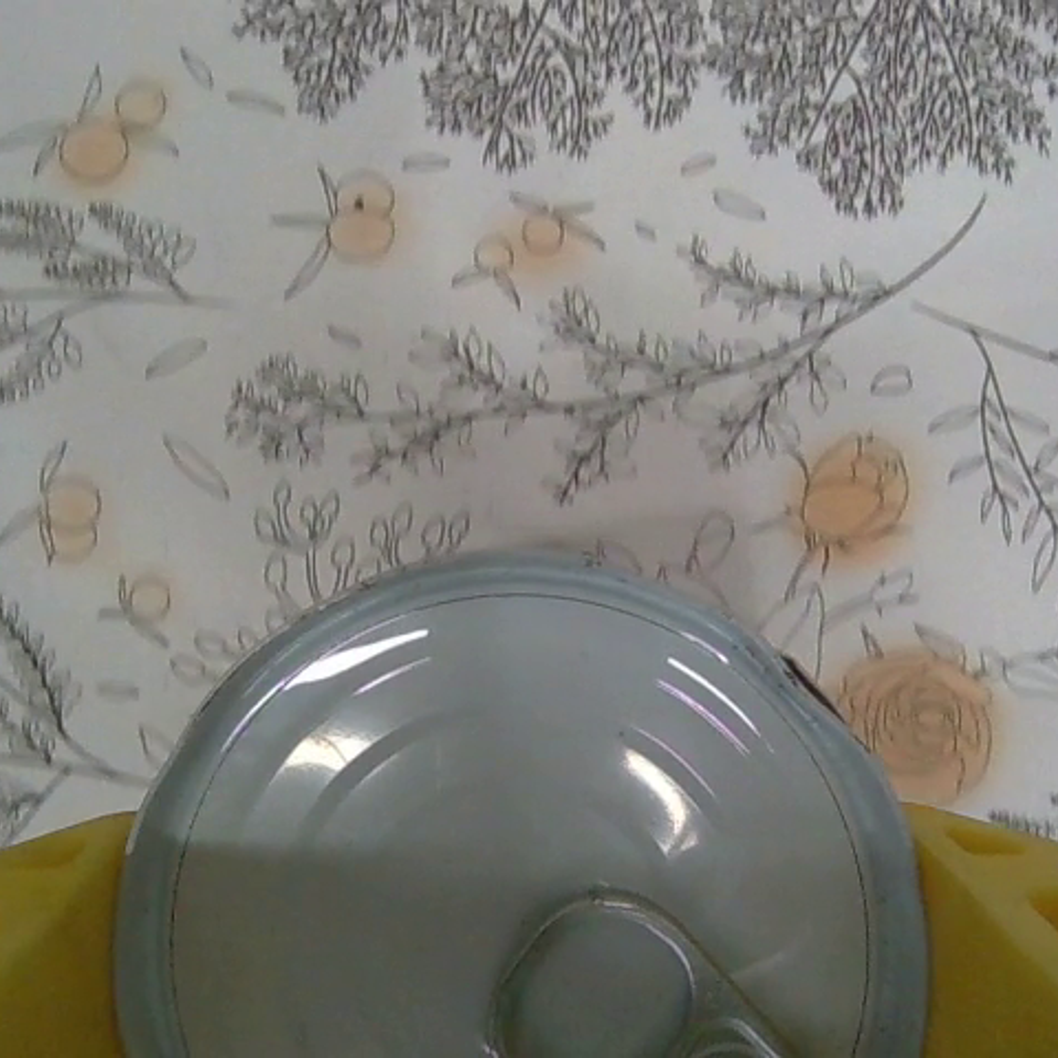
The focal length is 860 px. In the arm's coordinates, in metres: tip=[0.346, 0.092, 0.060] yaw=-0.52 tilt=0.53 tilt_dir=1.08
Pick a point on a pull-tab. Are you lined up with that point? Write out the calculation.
Pull-tab: pixel (611, 979)
Going straight down, the gripper lands at: (513, 856)
Gap right in the picture ≈ 0.009 m
Gap up in the picture ≈ -0.006 m
Picture right, in the arm's axes = (cos(yaw), sin(yaw)) = (cos(-0.52), sin(-0.52)) = (0.868, -0.497)
Picture up, in the arm's axes = (-sin(yaw), cos(yaw)) = (0.497, 0.868)
Move = gap right * picture right + gap up * picture up = 0.009 * (0.868, -0.497) + (-0.006) * (0.497, 0.868) = (0.005, -0.010) m
Target = tip + move = (0.346, 0.092) + (0.005, -0.010) = (0.351, 0.082) m
Distance to move = sqrt(0.005^2 + (-0.010)^2) = 0.011 m
Lined up (within 0.02 m)? 0.011 < 0.02, so yes
